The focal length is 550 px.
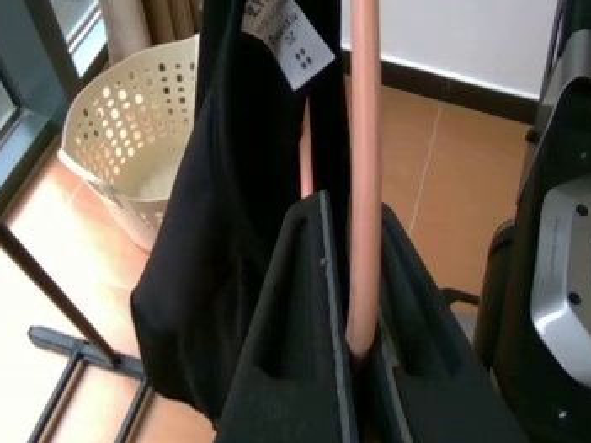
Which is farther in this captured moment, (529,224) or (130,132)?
(130,132)

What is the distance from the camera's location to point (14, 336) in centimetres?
120.1

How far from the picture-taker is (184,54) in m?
1.227

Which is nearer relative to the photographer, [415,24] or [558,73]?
[558,73]

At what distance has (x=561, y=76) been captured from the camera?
0.393 metres

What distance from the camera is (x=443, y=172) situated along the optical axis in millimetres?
1437

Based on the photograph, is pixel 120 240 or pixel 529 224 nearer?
pixel 529 224

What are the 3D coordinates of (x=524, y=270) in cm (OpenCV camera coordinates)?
(14.3, 3.1, 34.0)

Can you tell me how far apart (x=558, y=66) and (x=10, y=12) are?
1.156 m

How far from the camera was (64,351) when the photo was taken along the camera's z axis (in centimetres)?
117.0

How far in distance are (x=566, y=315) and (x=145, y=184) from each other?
120.3 centimetres

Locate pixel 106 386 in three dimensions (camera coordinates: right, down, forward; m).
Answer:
(-0.399, 0.350, 1.146)

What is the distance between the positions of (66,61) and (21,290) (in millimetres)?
556

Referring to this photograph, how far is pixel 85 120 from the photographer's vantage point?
1.181 m

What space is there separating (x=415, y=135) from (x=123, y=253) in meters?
0.825

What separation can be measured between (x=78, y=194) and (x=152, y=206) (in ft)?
1.535

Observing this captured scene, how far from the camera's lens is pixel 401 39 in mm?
1448

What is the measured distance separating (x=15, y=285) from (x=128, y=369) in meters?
0.356

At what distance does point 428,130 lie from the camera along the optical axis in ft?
4.951

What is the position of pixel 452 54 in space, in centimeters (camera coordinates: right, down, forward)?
(40.8, -43.4, 142.8)

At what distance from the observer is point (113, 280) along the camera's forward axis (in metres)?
1.288
